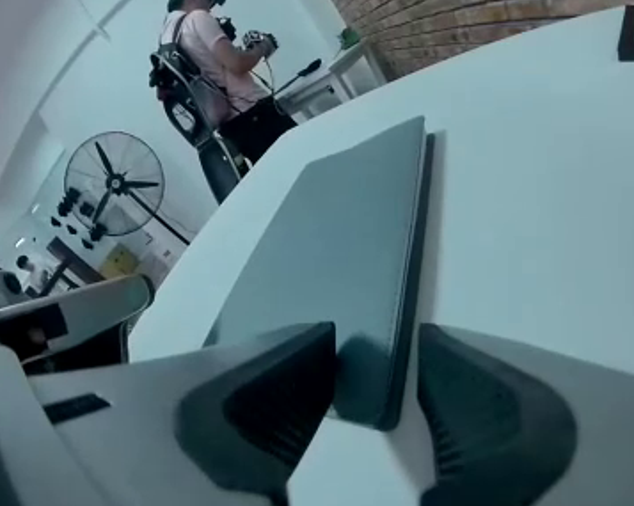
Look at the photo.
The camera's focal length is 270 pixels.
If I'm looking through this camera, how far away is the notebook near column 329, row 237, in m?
0.174 m.
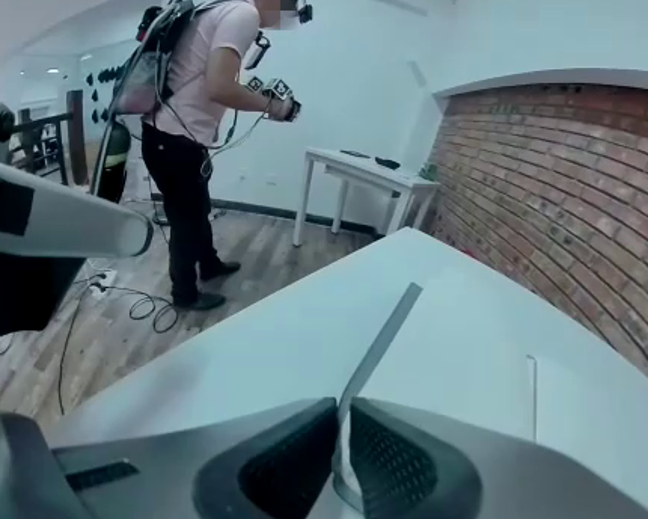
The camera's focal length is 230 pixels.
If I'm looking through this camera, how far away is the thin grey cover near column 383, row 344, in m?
0.181 m.
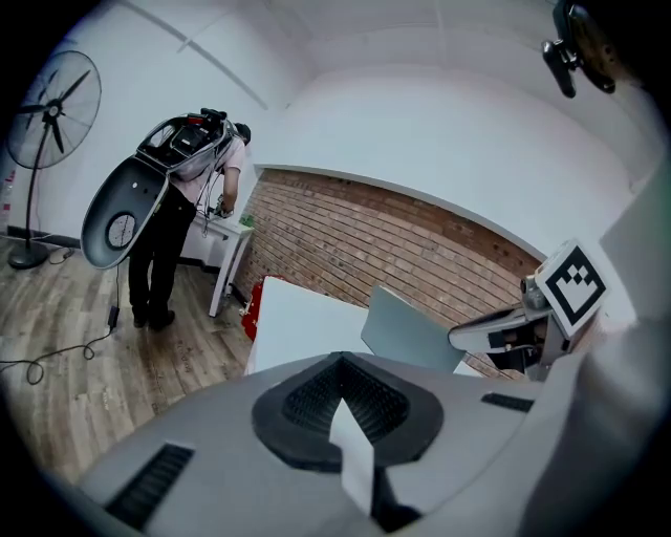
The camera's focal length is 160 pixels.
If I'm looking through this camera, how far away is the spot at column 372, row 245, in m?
0.985 m.
